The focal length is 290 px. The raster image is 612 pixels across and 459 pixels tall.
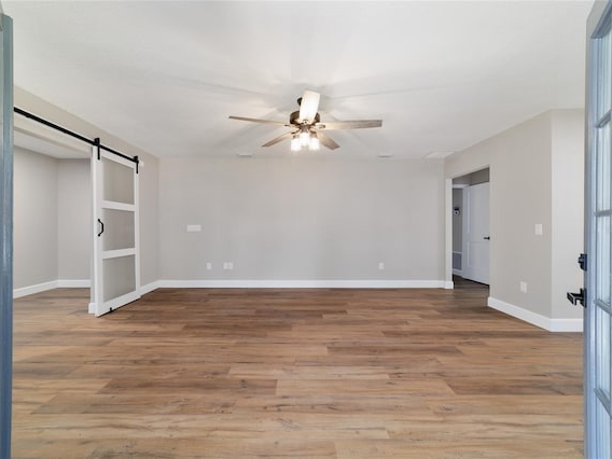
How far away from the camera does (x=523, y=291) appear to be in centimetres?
355

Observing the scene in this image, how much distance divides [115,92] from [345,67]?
2.07 metres

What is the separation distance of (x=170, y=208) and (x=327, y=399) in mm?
4508

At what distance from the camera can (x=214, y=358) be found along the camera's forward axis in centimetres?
245

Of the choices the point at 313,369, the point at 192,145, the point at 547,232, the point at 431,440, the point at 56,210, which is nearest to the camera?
the point at 431,440

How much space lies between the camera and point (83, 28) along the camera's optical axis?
181 centimetres

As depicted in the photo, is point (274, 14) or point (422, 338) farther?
point (422, 338)

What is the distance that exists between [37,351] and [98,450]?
176 cm

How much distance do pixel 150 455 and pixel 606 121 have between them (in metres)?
2.28

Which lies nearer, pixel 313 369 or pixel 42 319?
pixel 313 369

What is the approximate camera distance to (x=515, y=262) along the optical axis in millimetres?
3652

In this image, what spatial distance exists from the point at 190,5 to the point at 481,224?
20.2 ft

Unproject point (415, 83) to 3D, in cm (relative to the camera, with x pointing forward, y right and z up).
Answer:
(252, 93, 124)

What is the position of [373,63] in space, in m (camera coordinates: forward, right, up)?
(2.20, 0.50, 1.24)

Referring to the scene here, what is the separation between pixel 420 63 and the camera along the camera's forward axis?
221 centimetres

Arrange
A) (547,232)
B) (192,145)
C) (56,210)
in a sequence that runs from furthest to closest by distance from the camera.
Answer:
1. (56,210)
2. (192,145)
3. (547,232)

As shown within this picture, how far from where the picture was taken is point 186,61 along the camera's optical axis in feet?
7.09

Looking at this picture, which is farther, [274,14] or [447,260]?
[447,260]

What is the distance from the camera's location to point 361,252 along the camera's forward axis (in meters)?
5.40

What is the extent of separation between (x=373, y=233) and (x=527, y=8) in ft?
13.0

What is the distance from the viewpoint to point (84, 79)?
2.40 metres

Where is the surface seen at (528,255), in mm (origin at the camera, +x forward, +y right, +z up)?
(3465, 2575, -304)

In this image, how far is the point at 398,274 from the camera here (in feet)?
17.8
